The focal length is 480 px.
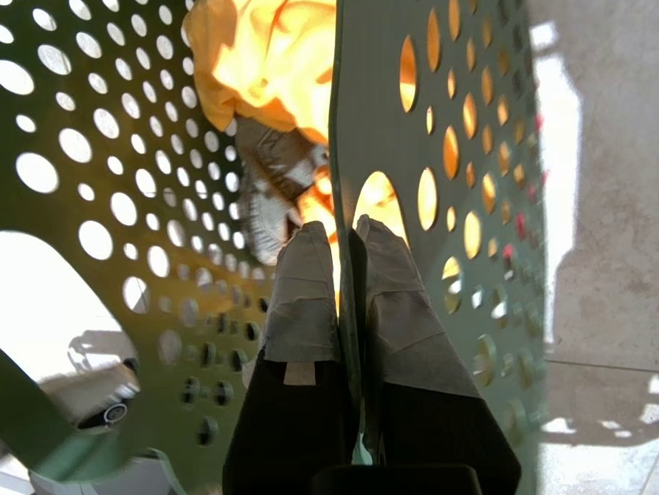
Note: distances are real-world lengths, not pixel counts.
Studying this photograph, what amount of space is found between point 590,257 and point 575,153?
0.379ft

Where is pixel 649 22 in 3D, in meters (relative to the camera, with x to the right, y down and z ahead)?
(0.250, -0.176, 0.388)

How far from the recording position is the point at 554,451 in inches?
25.96

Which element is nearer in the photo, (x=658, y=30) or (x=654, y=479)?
(x=658, y=30)

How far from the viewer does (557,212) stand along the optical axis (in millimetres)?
480

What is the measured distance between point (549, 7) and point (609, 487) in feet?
2.061

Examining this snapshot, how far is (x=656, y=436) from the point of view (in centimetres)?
60.7

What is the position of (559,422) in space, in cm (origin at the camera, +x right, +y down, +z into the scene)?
(29.7, 22.6, 63.1)

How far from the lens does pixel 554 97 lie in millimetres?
430

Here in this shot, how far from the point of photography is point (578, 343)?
55.9 centimetres

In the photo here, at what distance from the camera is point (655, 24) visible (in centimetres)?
38.7

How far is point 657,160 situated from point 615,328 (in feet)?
0.640

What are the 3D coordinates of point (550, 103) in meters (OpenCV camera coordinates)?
(0.194, -0.128, 0.432)

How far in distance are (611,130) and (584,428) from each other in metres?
0.396

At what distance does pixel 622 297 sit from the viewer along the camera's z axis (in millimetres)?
515

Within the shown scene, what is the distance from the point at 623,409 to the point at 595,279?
7.94 inches

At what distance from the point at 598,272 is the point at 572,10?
256 millimetres

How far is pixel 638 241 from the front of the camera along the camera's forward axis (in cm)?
47.9

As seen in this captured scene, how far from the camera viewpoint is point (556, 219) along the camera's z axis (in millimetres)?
485

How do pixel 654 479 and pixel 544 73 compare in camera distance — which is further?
pixel 654 479
